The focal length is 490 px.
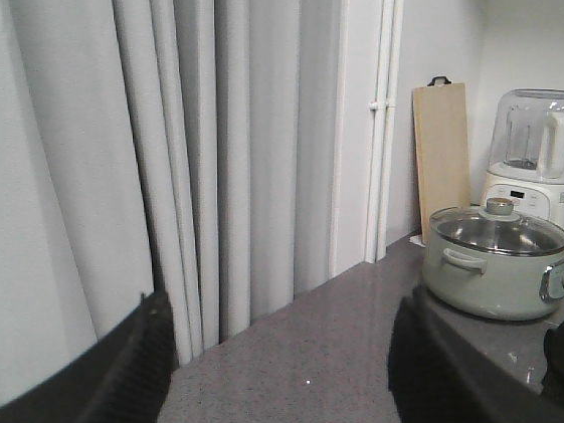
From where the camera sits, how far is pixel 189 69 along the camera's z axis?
677 mm

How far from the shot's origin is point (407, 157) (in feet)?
3.864

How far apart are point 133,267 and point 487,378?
644mm

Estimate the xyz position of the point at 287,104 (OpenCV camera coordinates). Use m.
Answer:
(0.008, -0.179, 0.826)

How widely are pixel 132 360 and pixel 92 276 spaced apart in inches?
23.97

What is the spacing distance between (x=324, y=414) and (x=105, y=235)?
366mm

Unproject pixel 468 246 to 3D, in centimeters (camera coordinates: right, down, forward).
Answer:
(32.9, 6.2, 87.8)

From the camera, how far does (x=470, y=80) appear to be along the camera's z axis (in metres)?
1.397

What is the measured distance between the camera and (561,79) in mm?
1328

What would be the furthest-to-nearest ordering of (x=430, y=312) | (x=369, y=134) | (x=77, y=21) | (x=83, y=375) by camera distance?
(x=369, y=134)
(x=77, y=21)
(x=430, y=312)
(x=83, y=375)

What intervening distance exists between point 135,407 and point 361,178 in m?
0.989

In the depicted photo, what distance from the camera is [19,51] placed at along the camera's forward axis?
48.5 cm

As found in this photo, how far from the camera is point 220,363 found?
757mm

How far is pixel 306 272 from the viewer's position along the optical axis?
0.985 m

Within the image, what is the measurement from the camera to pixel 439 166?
48.97 inches

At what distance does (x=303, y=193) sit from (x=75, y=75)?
0.473 meters

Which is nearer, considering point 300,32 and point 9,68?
point 9,68

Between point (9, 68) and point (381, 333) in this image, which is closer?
point (9, 68)

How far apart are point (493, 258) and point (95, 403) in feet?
2.843

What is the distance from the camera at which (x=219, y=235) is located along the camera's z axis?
80.3 cm

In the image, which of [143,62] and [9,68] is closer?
[9,68]

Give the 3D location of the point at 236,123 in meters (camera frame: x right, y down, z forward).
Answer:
(-0.069, -0.134, 0.746)

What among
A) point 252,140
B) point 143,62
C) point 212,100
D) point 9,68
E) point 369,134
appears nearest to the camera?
point 9,68
